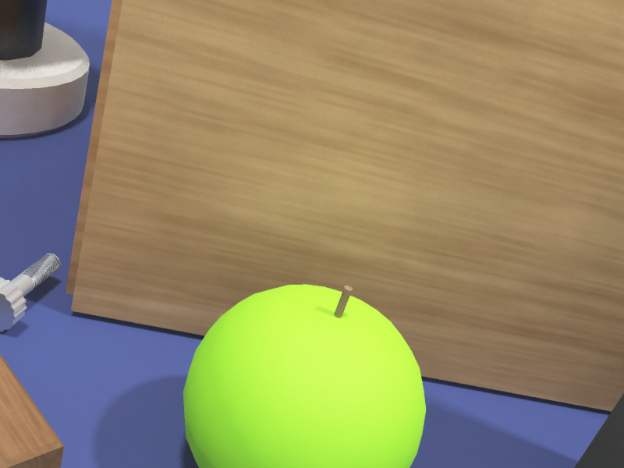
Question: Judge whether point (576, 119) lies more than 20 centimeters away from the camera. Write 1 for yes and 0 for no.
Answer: 1

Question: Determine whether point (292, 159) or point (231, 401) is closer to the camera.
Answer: point (231, 401)

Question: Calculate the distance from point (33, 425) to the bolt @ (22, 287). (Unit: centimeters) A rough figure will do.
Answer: around 9 centimeters

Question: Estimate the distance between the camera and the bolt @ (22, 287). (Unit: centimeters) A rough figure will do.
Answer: around 27 centimeters

